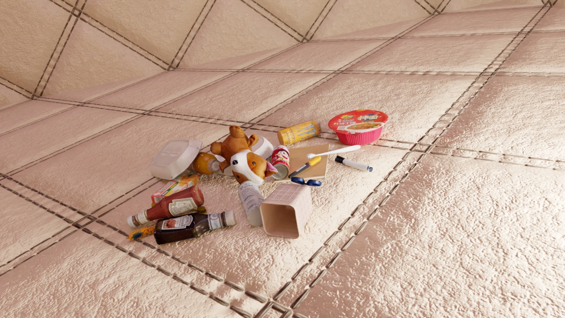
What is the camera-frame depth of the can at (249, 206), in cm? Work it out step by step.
Opposite edges: (244, 181), (261, 226)
Real size across the line of sight ≈ 12.1 cm
Apparent size = √((261 − 244)² + (226 − 181)²) = 48 px
Focal length ≈ 410 px
Distance from the camera = focal length × real size ÷ apparent size = 410 × 12.1 ÷ 48 = 103.4 cm
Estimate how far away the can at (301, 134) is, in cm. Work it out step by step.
Opposite edges: (278, 139), (319, 125)
Real size across the line of sight ≈ 14.8 cm
Apparent size = √((319 − 278)² + (139 − 125)²) = 43 px
Distance from the camera = focal length × real size ÷ apparent size = 410 × 14.8 ÷ 43 = 141.1 cm
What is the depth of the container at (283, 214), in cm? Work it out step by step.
Opposite edges: (285, 183), (285, 237)
Real size across the line of sight ≈ 12.8 cm
Apparent size = 237 − 183 = 54 px
Distance from the camera = focal length × real size ÷ apparent size = 410 × 12.8 ÷ 54 = 97.2 cm
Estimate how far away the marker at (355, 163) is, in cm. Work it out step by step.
Opposite edges: (335, 158), (372, 170)
Real size across the line of sight ≈ 11.2 cm
Apparent size = √((372 − 335)² + (170 − 158)²) = 39 px
Distance from the camera = focal length × real size ÷ apparent size = 410 × 11.2 ÷ 39 = 117.7 cm
